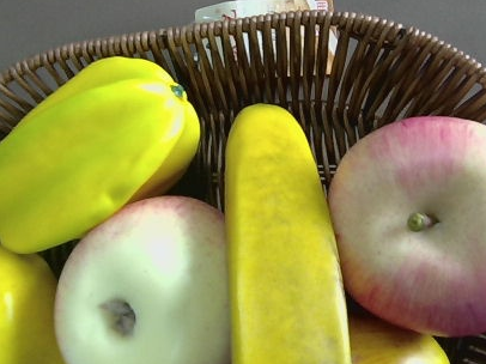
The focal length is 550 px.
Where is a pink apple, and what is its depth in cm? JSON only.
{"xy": [441, 204], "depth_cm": 19.0}
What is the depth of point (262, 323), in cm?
17.4
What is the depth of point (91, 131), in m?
0.215
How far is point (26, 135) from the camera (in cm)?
22.0
